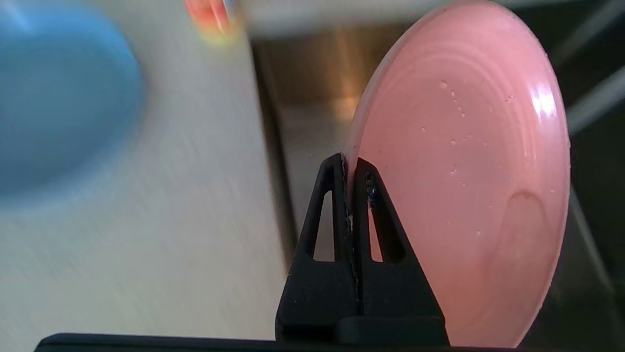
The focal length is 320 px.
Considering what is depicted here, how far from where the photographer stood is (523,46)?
0.174 meters

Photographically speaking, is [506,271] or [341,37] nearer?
[506,271]

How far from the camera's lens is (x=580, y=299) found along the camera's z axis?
1.444 ft

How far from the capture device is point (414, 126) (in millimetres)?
166

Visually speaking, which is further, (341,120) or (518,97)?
(341,120)

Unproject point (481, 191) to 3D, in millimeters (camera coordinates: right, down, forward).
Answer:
(103, 7, 196)

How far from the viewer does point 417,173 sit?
173 mm

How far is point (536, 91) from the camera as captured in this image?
0.190m

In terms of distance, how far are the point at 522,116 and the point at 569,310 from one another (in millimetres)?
391

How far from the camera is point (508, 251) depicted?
0.200 m

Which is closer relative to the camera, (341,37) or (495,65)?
(495,65)

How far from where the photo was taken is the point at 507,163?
20.0 cm

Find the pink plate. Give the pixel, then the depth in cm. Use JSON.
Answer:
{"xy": [464, 186], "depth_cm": 19.0}

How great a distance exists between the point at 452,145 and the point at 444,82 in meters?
0.037

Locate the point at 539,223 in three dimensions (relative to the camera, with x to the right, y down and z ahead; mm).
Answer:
(142, 28, 200)

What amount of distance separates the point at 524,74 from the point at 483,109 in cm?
3.1

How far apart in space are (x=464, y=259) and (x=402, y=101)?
0.105 metres

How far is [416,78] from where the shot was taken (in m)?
0.158
